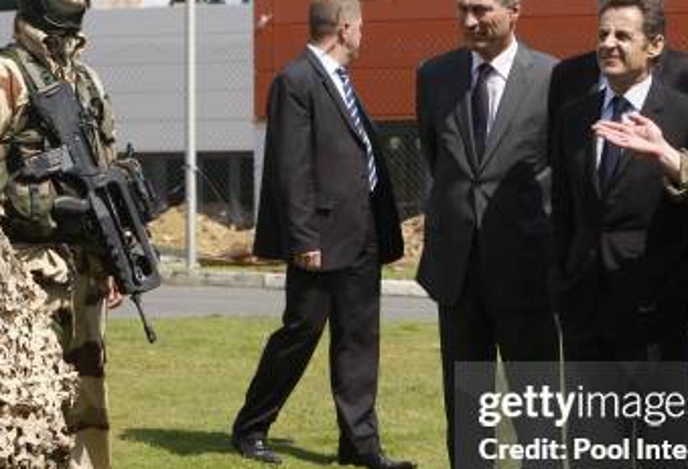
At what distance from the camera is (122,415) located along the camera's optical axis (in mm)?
12770

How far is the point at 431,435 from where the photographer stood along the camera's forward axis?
1211 centimetres

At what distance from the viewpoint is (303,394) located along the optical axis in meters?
13.9

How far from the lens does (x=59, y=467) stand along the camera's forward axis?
6.48m

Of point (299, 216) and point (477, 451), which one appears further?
point (299, 216)

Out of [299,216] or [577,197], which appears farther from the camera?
[299,216]

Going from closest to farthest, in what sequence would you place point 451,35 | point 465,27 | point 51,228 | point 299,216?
point 51,228 → point 465,27 → point 299,216 → point 451,35

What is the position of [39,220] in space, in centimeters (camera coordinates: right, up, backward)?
(-104, 5, -764)

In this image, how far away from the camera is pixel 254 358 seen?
1600 centimetres

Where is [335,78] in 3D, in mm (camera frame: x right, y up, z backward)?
(-41, 785, -11222)

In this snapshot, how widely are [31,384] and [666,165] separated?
237cm

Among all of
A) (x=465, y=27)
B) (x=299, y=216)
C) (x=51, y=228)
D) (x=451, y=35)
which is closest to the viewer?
(x=51, y=228)

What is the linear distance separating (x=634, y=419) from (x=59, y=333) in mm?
2051

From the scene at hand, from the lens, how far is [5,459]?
6.09m

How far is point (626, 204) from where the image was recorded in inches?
307

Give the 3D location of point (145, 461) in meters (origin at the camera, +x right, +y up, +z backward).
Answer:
(-0.98, -1.12, -10.92)

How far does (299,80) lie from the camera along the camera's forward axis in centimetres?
1117

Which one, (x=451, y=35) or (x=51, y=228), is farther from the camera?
(x=451, y=35)

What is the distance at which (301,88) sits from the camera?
11173 mm

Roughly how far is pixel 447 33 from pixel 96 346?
2488cm

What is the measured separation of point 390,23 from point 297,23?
5.75 ft

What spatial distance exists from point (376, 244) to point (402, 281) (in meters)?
14.6

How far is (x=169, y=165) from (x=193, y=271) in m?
10.6
